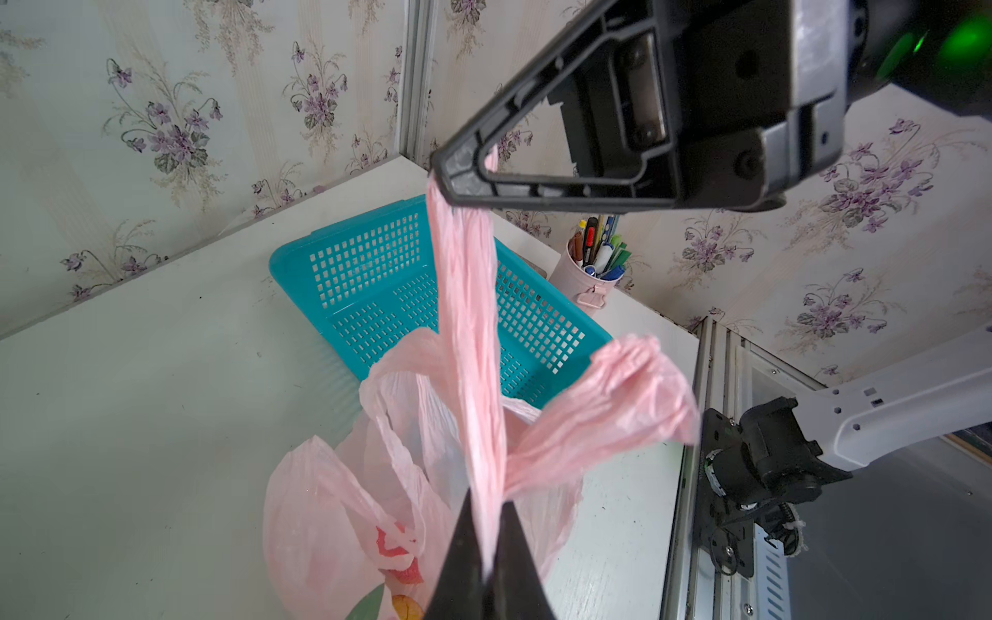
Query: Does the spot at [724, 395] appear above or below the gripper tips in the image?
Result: above
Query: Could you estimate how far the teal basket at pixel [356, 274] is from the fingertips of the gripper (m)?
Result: 0.433 m
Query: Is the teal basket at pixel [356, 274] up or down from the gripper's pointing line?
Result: down
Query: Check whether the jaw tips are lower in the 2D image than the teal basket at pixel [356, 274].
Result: yes
